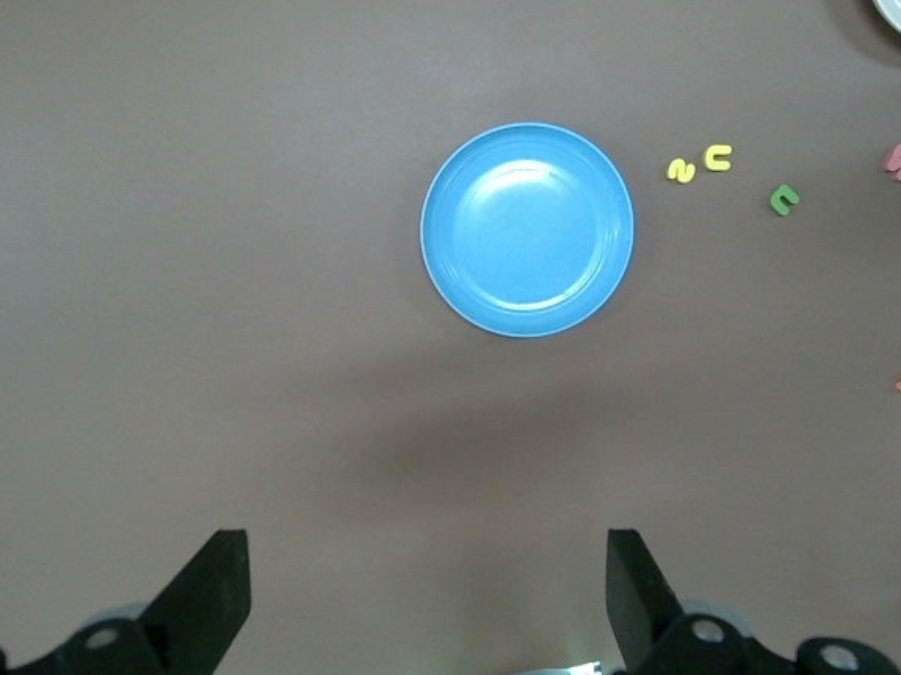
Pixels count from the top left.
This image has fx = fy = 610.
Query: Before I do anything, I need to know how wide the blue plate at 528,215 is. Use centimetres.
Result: Maybe 19.9 cm.
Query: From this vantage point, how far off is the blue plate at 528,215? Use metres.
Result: 0.579 m from the camera.
